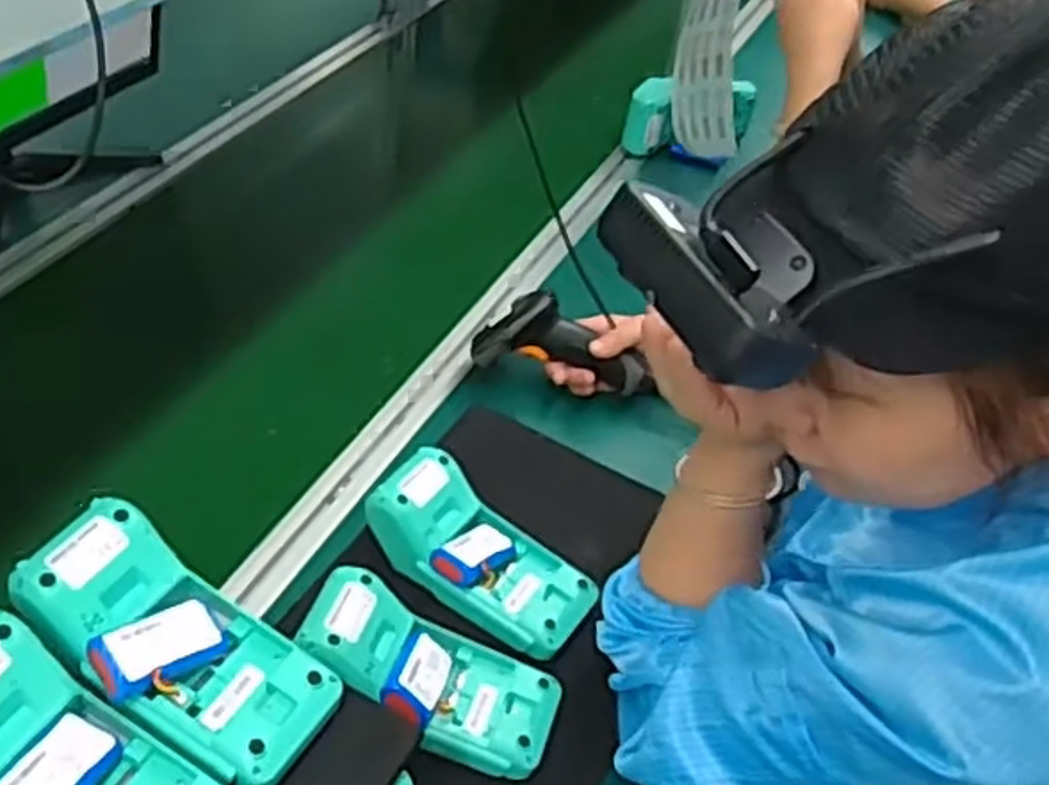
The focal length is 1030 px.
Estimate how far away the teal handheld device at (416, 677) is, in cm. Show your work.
Edges: (309, 610), (547, 746)
Real size ~ 18.4 cm
Size in the image = sqrt((547 - 309)**2 + (746 - 610)**2) = 274 px
Depth = focal length * real size / size in the image = 1030 * 18.4 / 274 = 69.2 cm
